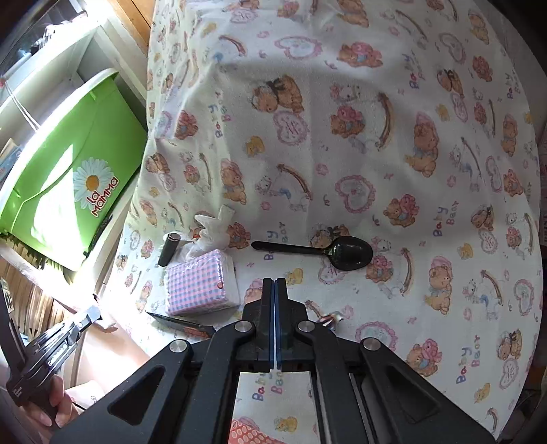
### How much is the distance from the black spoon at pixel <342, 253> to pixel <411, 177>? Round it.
9 centimeters

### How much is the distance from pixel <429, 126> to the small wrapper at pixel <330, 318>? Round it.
16 centimeters

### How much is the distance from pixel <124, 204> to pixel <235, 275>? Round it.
35 centimeters

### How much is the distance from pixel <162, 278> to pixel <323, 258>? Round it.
20 centimeters

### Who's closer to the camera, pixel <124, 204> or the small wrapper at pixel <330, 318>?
The small wrapper at pixel <330, 318>

